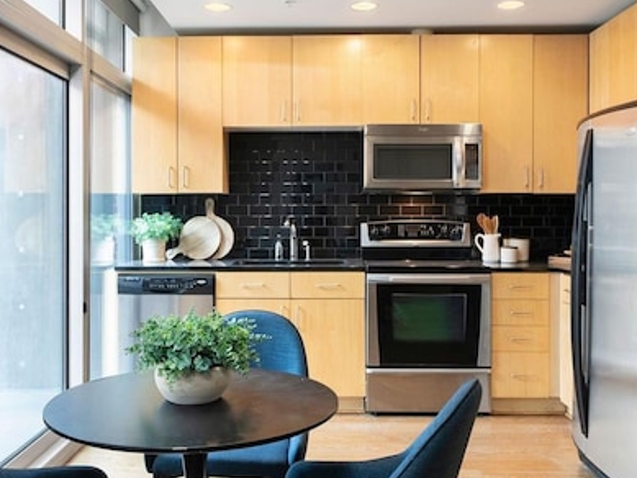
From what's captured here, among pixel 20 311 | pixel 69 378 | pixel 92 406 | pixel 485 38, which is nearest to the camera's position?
pixel 92 406

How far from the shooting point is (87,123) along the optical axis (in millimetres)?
3377

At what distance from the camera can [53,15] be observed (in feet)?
10.0

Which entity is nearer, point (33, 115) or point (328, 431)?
point (33, 115)

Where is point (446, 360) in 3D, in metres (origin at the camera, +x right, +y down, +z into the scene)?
(0.77, 0.73, 3.98)

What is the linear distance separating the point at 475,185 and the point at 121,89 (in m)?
2.35

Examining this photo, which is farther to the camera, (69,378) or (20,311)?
(69,378)

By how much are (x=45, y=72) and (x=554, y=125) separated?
120 inches

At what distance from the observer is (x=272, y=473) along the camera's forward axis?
2121 mm

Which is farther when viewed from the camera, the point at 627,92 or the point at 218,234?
the point at 218,234

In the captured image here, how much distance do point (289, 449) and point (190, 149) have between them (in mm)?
2517

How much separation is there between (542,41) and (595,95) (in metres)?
0.48

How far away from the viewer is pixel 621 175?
8.60ft

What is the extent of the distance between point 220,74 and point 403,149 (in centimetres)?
129

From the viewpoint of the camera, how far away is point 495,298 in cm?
398

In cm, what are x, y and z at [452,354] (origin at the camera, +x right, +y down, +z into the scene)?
(81, 69, 397)

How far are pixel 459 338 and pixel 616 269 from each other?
1.43m

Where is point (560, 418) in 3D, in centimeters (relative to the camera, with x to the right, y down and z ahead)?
(146, 108, 401)

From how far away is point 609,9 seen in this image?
3.77 meters

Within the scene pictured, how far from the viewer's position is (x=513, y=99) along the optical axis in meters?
4.18

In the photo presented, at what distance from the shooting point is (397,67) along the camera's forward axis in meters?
4.16

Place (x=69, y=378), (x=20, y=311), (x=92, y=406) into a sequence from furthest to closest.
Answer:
1. (x=69, y=378)
2. (x=20, y=311)
3. (x=92, y=406)

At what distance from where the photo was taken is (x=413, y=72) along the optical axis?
4.17 meters
